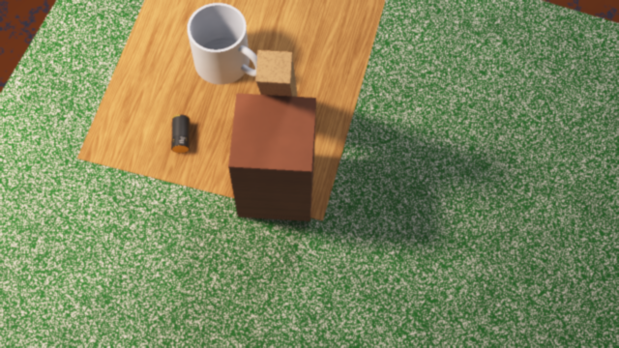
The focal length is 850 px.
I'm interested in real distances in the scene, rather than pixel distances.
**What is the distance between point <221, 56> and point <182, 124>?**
11 centimetres.

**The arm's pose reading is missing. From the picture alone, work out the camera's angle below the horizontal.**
65°.

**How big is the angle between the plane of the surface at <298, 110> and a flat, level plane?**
0°.

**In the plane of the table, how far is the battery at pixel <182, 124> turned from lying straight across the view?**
87°.

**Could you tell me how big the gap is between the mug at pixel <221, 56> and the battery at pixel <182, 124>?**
7 centimetres.

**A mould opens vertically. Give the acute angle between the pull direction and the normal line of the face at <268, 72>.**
19°.

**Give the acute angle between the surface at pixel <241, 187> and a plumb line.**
0°.

